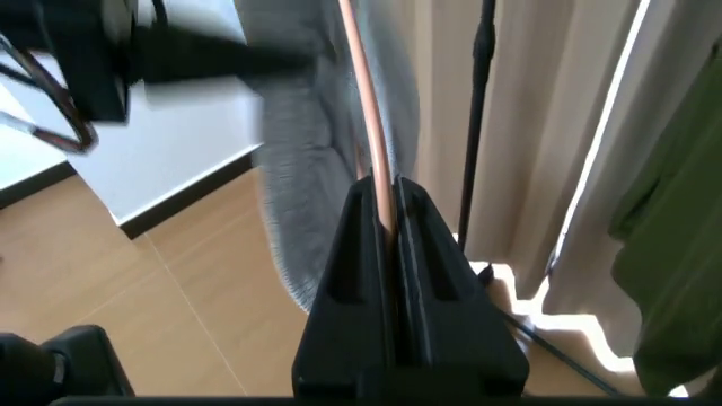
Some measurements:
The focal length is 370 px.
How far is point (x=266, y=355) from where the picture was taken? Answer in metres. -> Its depth is about 1.201 m.
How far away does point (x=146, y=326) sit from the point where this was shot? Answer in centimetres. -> 137.3 cm from the camera.
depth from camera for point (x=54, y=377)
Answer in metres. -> The depth is 0.365 m.
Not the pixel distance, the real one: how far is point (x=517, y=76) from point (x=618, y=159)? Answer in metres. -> I'd say 0.230 m.
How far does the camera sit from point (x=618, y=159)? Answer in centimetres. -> 63.0 cm from the camera.
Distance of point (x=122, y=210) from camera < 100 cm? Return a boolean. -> False
